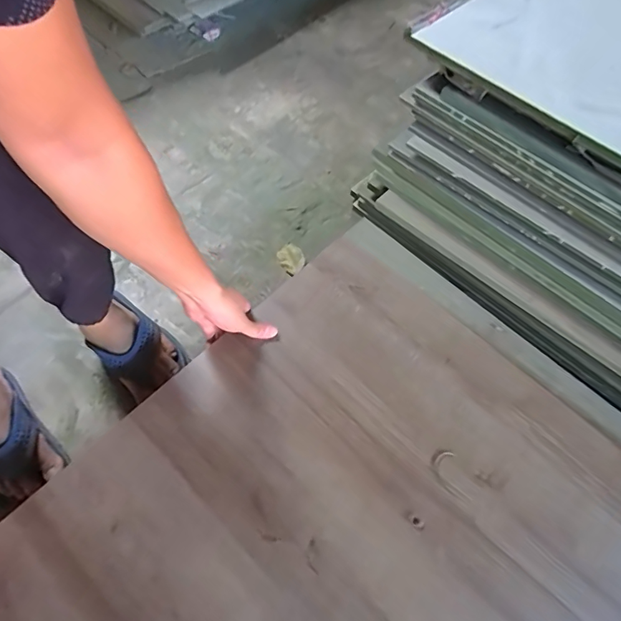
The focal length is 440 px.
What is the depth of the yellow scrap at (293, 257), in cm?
89.4
